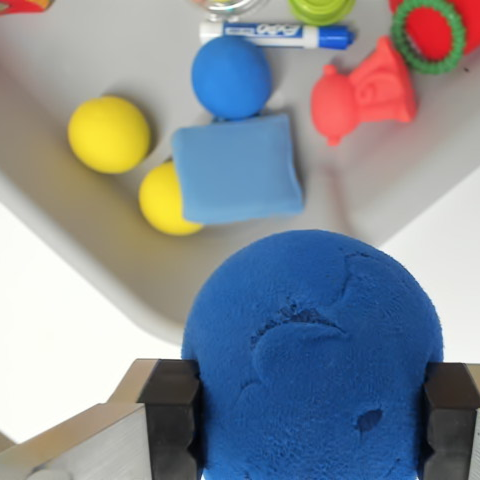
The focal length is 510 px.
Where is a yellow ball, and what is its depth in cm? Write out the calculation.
Position in the image: (108, 130)
Endpoints: (82, 161), (136, 107)
Size in pixels = sqrt((136 - 82)^2 + (161 - 107)^2) = 76 px
Physical size ≈ 6.1 cm
Depth = focal length * physical size / size in pixels = 510 * 6.1 / 76 = 40.9 cm
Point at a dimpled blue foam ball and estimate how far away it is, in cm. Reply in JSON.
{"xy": [313, 337], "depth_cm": 10.2}
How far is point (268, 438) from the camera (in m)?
0.098
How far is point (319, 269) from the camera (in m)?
0.109
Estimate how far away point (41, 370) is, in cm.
52.3
